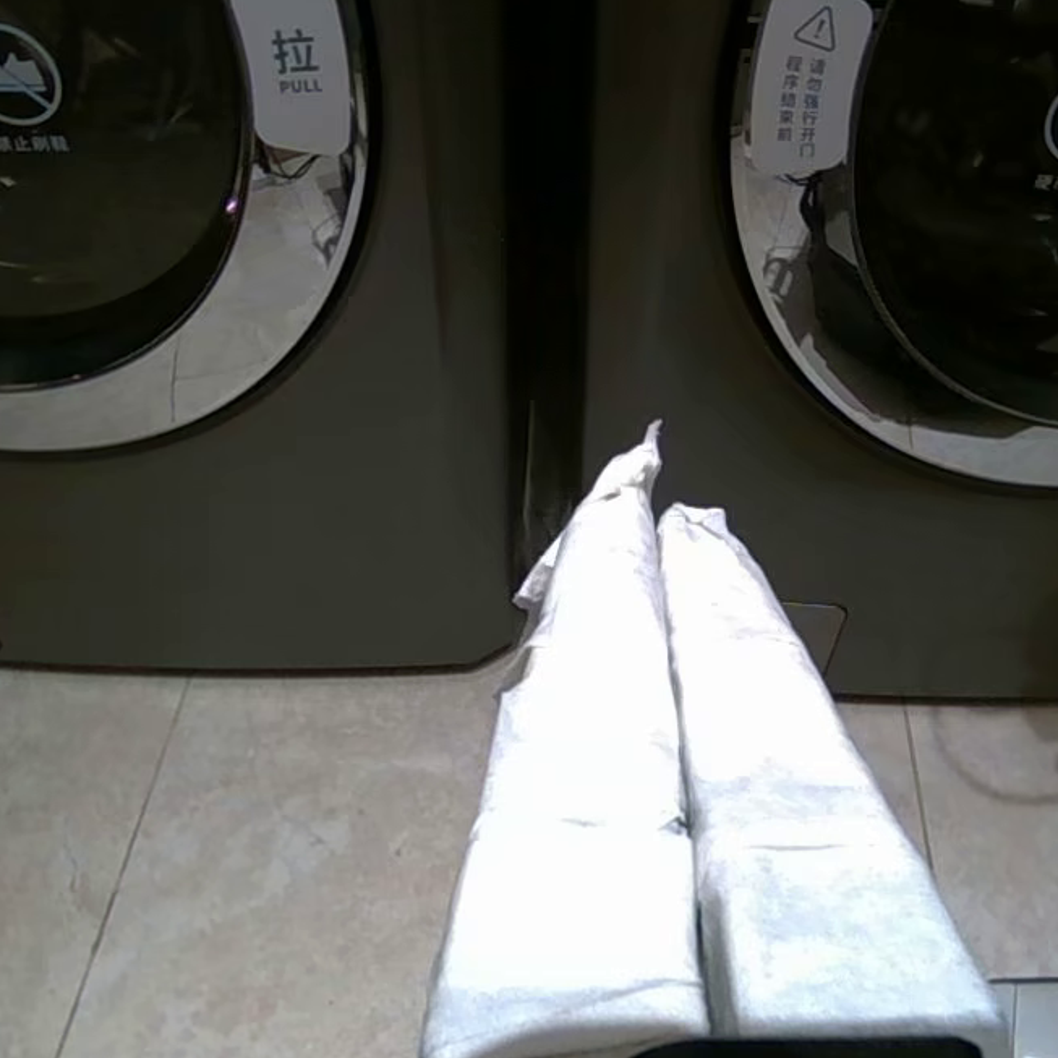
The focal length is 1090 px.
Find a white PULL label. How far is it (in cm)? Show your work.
Pixel: (804, 109)
Opposite edges: (752, 70), (853, 90)
Span in pixels = √((853 - 752)² + (90 - 70)²) = 103 px
Actual span ≈ 5.5 cm
Distance from the camera = focal length · actual span / span in pixels = 1090 · 5.5 / 103 = 58.2 cm
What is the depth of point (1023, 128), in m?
0.583
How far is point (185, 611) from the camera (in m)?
0.925
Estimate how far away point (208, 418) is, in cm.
75.3
